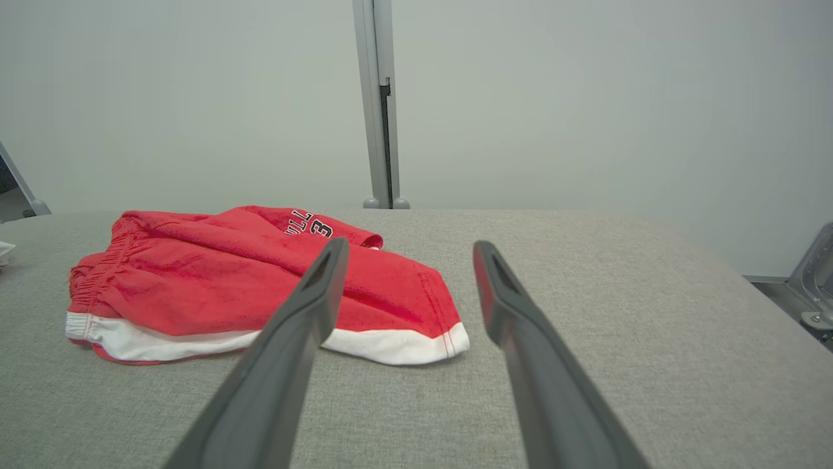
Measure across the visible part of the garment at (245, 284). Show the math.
True size ≈ 30.9 cm
Edges: (70, 284), (445, 285)
Apparent size = √((445 - 70)² + (285 - 284)²) = 375 px
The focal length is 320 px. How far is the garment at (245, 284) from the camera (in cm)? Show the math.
Distance from the camera = focal length × true size / apparent size = 320 × 30.9 / 375 = 26.4 cm
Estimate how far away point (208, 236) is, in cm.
27.4
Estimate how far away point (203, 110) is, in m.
0.664
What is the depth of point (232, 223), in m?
0.299
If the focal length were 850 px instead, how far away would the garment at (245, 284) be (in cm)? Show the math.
Distance from the camera = focal length × true size / apparent size = 850 × 30.9 / 375 = 70.0 cm
